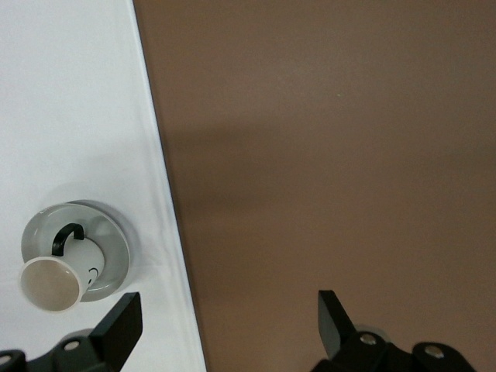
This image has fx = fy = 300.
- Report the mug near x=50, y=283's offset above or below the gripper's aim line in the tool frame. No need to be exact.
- 12 cm down.
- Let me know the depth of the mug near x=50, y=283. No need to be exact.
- 45 cm.
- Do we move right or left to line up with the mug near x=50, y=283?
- Left.
